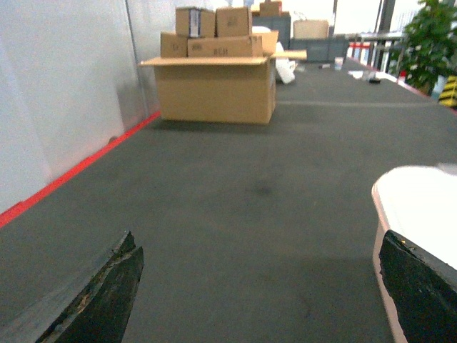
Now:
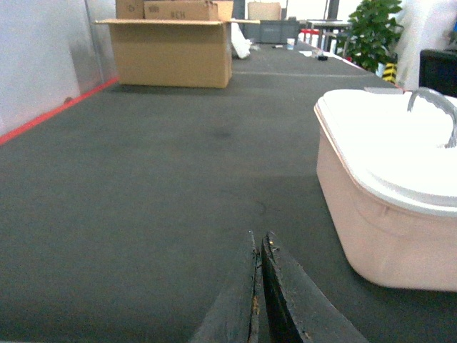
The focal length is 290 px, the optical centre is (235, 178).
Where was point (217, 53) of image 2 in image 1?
[260, 90]
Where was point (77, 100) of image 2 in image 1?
[120, 140]
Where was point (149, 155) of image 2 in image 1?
[184, 217]
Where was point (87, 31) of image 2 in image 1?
[133, 70]
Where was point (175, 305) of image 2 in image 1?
out of view
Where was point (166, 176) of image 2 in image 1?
[199, 249]
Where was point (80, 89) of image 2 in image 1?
[124, 127]
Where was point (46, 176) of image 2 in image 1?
[79, 241]
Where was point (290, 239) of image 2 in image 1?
out of view
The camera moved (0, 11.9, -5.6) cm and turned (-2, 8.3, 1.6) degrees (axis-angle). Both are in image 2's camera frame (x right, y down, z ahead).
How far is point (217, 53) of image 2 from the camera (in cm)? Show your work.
In image 1: (260, 90)
Lens distortion: small
With the camera's turn undone = (260, 90) rotated by (2, -8.3, -1.6) degrees = (215, 79)
Parallax in y = 79 - 53 = 26 px
Pixels from centre = 79 - 178 = -99 px
Depth = (focal length * move down - pixels from centre * move ahead) / parallax = (290 * 11.9 - (-99) * (-5.6)) / 26 = (3451 - 554.4) / 26 = 2896.6 / 26 = 111.4 cm
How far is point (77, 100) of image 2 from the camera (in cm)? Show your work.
In image 1: (120, 140)
Lens distortion: small
With the camera's turn undone = (120, 140) rotated by (2, -8.3, -1.6) degrees = (66, 131)
Parallax in y = 131 - 100 = 31 px
Pixels from centre = 131 - 178 = -47 px
Depth = (focal length * move down - pixels from centre * move ahead) / parallax = (290 * 11.9 - (-47) * (-5.6)) / 31 = (3451 - 263.2) / 31 = 3187.8 / 31 = 102.8 cm
